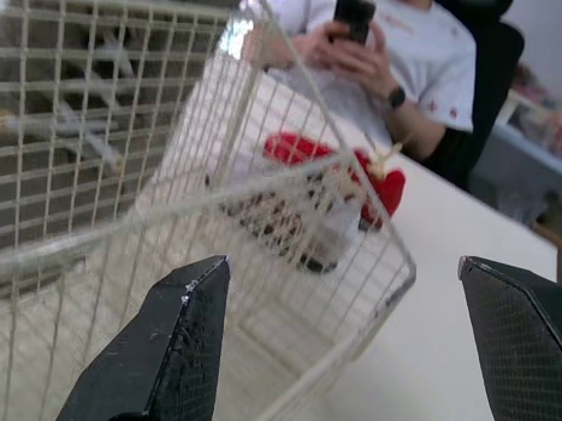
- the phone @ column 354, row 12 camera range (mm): 815
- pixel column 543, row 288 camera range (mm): 74
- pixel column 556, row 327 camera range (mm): 65
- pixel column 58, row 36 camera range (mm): 189
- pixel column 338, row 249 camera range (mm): 385
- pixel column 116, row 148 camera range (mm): 235
